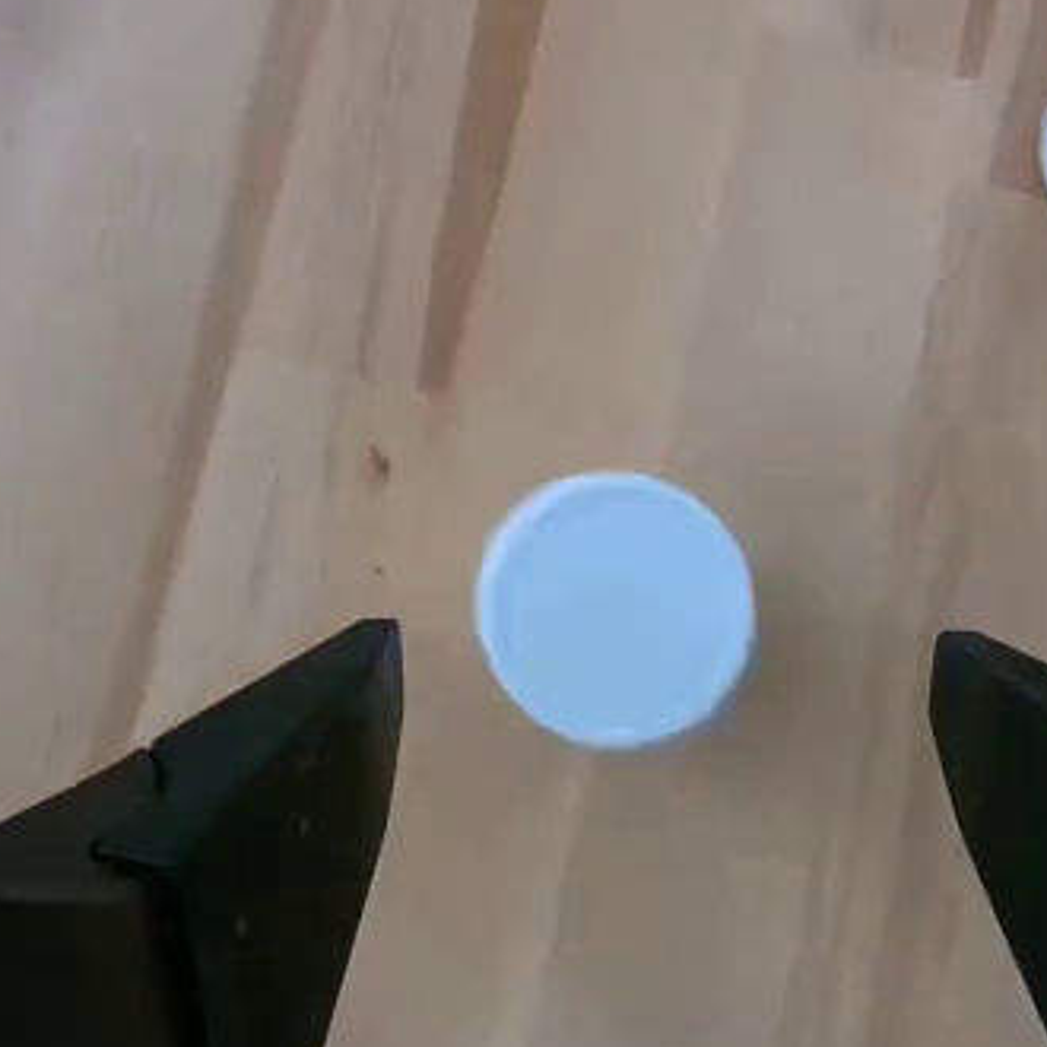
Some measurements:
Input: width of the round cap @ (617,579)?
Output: 3.5 centimeters
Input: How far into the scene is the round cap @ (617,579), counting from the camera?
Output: 13.1 centimeters
